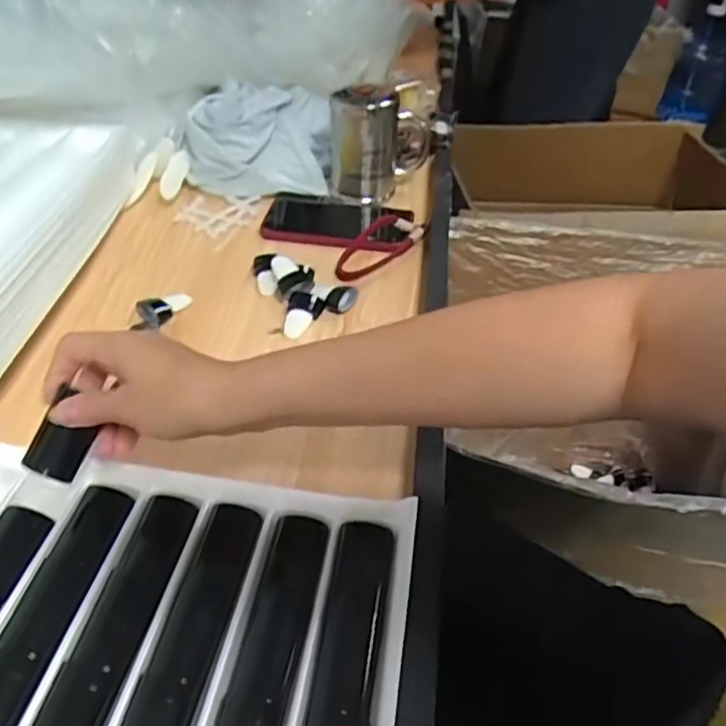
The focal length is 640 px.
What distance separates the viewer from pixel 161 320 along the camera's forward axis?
601 millimetres

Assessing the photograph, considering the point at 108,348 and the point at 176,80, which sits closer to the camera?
the point at 108,348

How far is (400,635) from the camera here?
363 mm

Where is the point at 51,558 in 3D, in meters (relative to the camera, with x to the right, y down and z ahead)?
(-0.195, 0.122, 0.402)

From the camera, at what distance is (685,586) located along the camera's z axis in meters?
0.630

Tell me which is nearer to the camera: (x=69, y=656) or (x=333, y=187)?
(x=69, y=656)

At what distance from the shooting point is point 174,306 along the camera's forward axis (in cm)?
60.8

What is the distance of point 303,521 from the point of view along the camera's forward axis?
42.2 cm

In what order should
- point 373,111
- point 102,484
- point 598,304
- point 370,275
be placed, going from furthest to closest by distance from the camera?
point 373,111 > point 370,275 > point 102,484 > point 598,304

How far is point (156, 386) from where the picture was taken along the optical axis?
0.372 m

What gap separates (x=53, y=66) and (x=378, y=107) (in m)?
0.329

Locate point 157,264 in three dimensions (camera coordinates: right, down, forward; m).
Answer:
(-0.215, -0.103, 0.673)

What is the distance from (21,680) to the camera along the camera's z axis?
34.9 cm

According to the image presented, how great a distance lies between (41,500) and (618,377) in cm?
38.0

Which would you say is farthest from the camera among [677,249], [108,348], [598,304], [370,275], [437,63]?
[437,63]

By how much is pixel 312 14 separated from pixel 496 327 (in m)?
0.725

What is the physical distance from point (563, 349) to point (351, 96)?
0.524 meters

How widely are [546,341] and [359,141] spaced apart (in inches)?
18.37

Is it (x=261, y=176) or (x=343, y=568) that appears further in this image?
(x=261, y=176)

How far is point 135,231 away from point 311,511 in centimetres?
43.0

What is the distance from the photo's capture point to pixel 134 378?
0.376 metres

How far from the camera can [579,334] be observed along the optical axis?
341 millimetres

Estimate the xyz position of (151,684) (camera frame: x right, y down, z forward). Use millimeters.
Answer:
(-115, 175, 350)
